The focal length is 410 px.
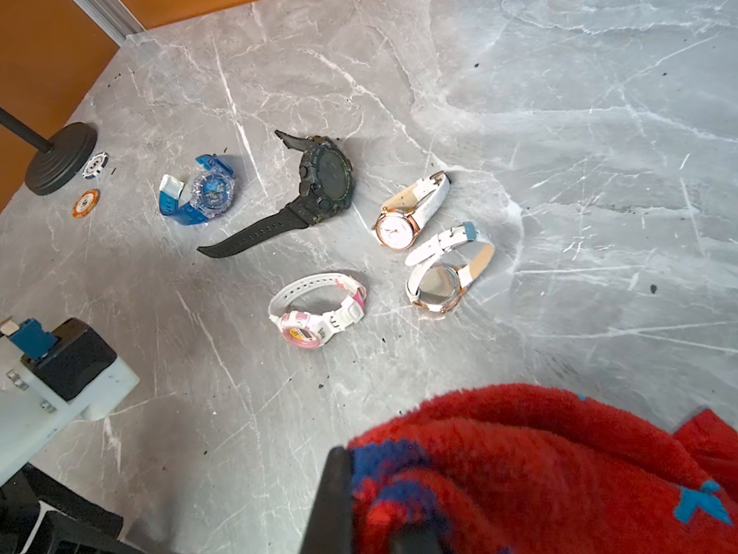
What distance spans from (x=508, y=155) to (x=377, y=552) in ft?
0.916

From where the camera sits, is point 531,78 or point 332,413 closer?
point 332,413

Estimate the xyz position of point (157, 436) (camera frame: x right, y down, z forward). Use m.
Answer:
(-0.158, 0.110, 0.330)

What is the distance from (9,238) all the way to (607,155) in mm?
715

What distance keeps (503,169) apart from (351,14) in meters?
0.303

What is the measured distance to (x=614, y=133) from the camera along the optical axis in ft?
0.879

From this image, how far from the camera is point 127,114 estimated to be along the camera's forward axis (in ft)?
1.962

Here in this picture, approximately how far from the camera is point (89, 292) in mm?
448

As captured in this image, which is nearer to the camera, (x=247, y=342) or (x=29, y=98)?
(x=247, y=342)

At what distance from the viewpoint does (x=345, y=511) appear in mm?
73

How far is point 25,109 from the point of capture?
2.168 feet

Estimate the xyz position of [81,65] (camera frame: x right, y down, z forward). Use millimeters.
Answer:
(-497, -344, 720)

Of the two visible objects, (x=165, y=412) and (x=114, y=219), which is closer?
(x=165, y=412)

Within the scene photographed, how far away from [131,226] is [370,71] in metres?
0.305

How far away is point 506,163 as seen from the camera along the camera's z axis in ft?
0.967

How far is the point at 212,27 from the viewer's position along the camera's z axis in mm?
613

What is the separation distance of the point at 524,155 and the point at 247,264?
24.3cm

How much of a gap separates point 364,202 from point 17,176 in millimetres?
627

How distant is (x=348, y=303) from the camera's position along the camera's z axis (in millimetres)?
280

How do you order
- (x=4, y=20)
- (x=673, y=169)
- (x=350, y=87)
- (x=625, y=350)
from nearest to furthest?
(x=625, y=350), (x=673, y=169), (x=350, y=87), (x=4, y=20)

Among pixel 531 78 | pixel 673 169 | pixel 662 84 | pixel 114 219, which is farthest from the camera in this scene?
pixel 114 219

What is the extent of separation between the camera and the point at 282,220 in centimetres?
33.1

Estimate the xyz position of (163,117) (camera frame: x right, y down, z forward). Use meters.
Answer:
(-0.271, -0.198, 0.549)
